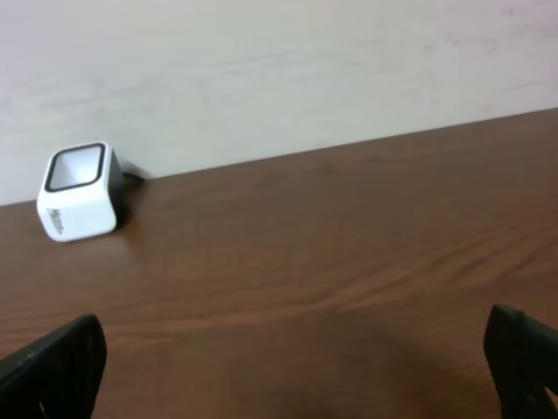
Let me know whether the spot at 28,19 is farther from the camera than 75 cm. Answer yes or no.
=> no
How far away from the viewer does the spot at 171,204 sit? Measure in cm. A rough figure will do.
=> 52 cm from the camera.
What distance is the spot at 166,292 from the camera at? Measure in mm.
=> Somewhere near 368 mm.
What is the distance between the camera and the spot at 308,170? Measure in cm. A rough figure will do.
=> About 54 cm from the camera.
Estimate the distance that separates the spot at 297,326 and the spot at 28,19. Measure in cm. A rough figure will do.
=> Roughly 51 cm in a straight line.
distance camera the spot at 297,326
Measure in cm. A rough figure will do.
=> The depth is 31 cm.
